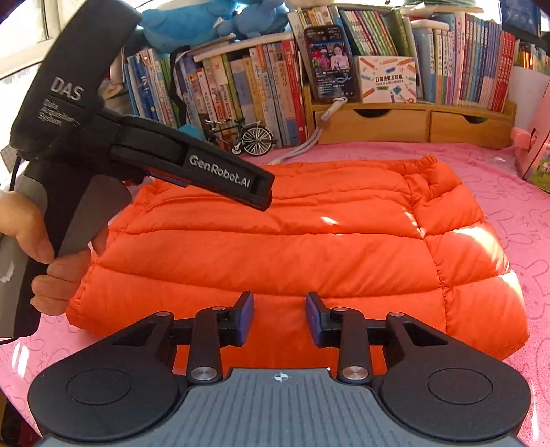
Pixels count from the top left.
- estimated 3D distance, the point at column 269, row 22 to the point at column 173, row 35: 7.6 inches
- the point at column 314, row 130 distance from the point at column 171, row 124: 12.0 inches
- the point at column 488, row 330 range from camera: 4.8 inches
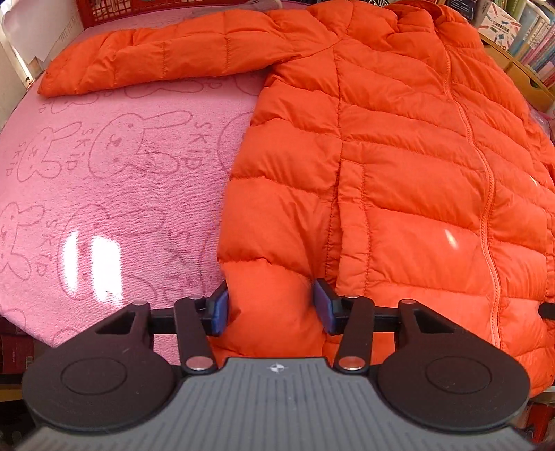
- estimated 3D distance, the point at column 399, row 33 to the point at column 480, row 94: 5.6 inches
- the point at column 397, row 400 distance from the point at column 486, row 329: 7.3 inches
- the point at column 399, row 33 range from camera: 9.4 inches
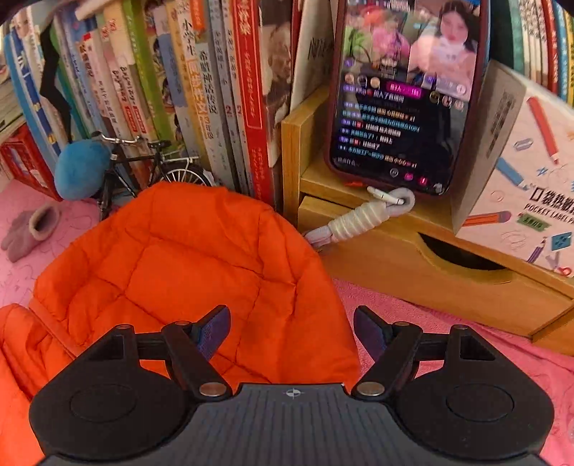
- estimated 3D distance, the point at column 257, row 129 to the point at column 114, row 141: 7.1 inches
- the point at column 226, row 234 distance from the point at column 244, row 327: 2.3 inches
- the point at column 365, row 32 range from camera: 3.5 inches
